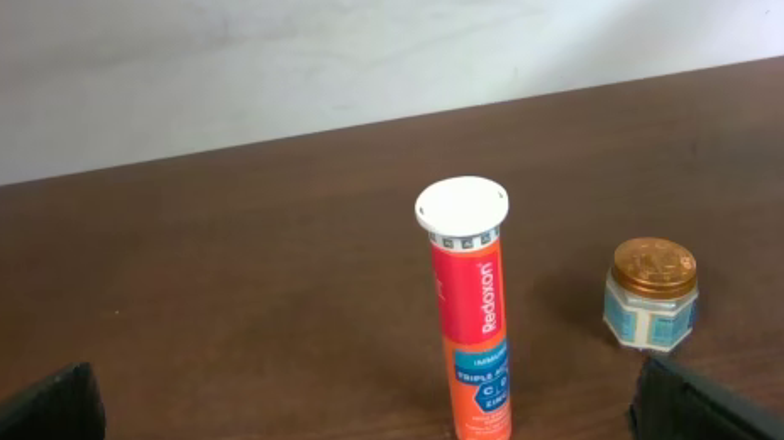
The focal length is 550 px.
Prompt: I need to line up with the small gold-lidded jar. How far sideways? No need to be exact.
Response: 14 centimeters right

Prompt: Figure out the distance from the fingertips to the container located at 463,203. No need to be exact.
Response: 11 centimeters

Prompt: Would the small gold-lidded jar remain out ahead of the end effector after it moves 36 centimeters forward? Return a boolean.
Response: false

